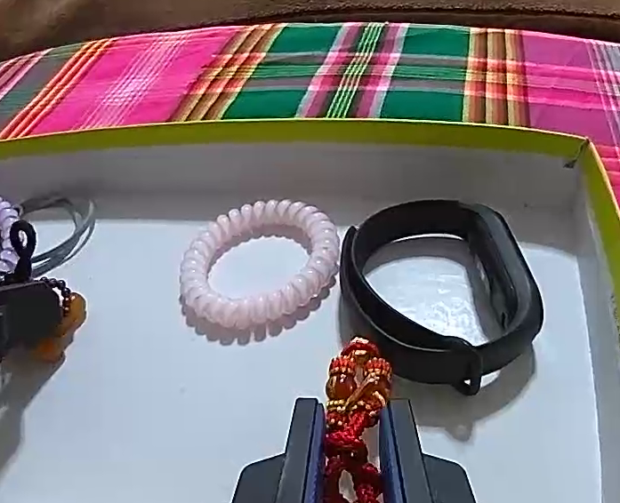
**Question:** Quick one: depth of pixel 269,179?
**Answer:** The depth is 20.1 cm.

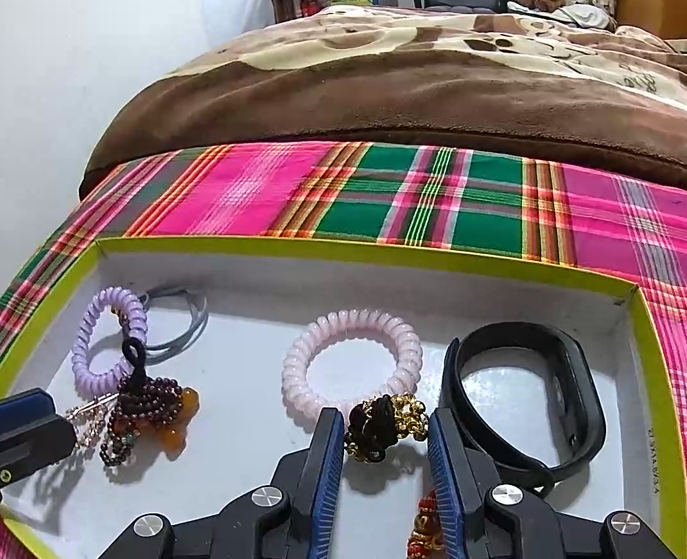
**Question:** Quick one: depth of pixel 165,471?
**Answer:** The depth is 12.9 cm.

